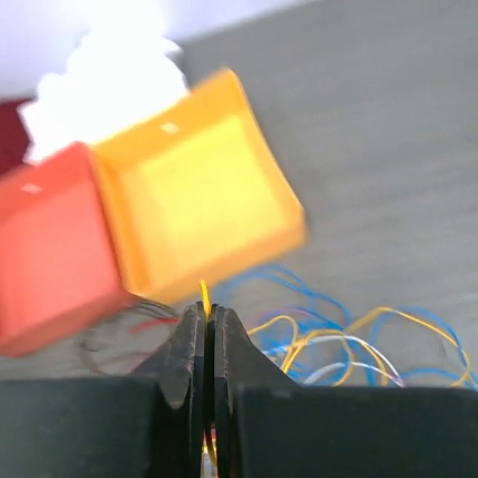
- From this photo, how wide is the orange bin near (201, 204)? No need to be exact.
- 20cm
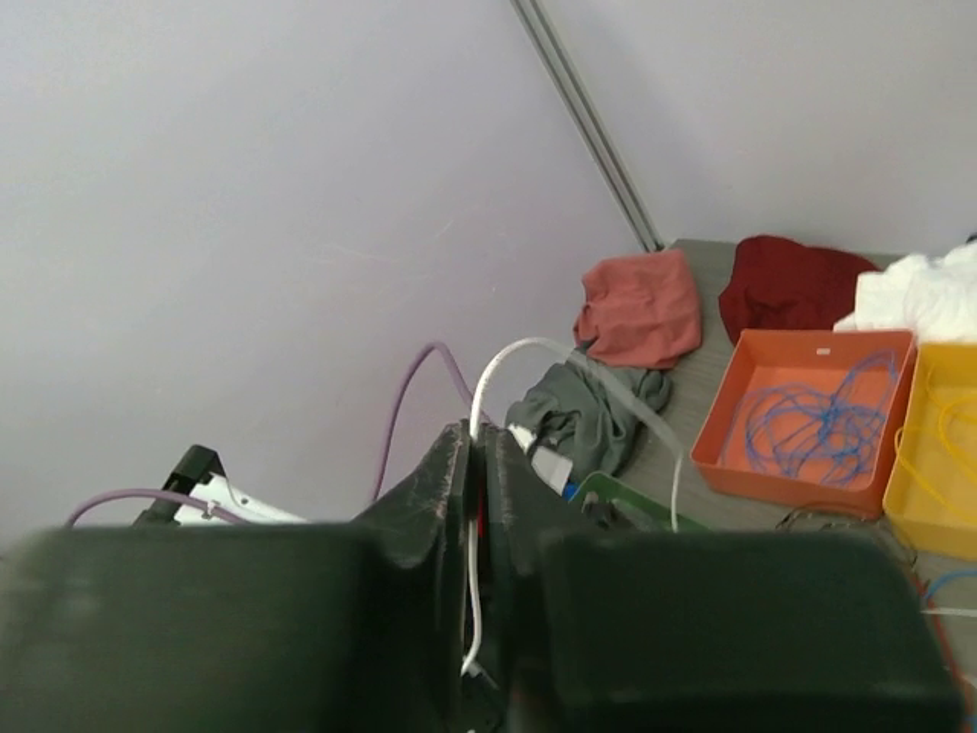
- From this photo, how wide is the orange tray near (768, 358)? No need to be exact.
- 19cm
